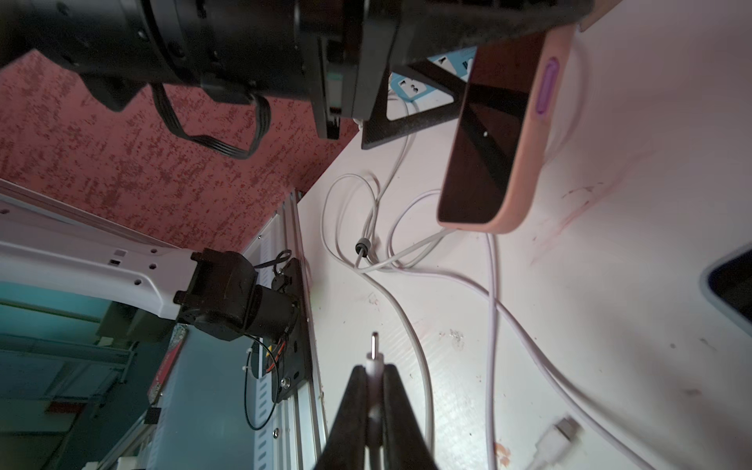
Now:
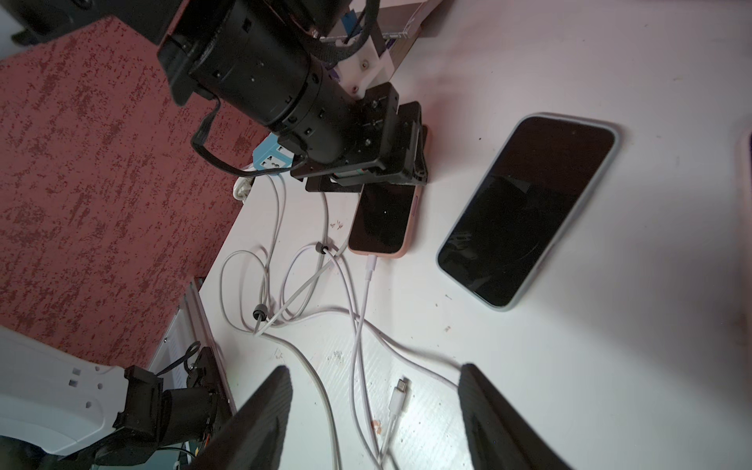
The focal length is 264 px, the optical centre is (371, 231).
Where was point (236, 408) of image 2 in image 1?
[314, 331]
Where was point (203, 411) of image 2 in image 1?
[284, 318]
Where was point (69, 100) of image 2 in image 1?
out of view
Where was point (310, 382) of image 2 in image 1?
[409, 349]
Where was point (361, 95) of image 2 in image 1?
out of view
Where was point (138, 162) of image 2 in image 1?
hidden
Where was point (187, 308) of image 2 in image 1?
[284, 216]
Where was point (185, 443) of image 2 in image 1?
[260, 337]
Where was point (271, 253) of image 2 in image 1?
[385, 188]
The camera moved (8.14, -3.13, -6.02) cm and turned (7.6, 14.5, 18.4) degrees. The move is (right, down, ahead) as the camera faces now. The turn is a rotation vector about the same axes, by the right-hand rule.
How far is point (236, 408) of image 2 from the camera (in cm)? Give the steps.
In image 1: (314, 331)
Lens distortion: small, but non-square pixels can throw off triangulation
Depth by eye ≈ 37.7 cm
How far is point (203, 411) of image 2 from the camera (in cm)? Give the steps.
In image 1: (284, 318)
Lens distortion: small, but non-square pixels can throw off triangulation
Depth by eye ≈ 37.5 cm
